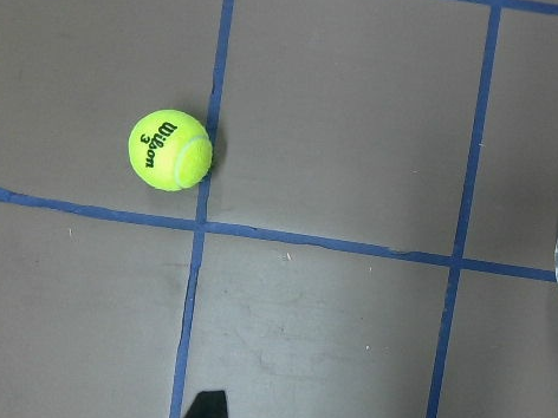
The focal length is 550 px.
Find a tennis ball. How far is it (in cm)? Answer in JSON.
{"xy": [169, 150], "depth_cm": 43.7}
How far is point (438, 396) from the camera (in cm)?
51.4
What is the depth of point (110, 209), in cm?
50.1
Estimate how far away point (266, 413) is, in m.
0.515
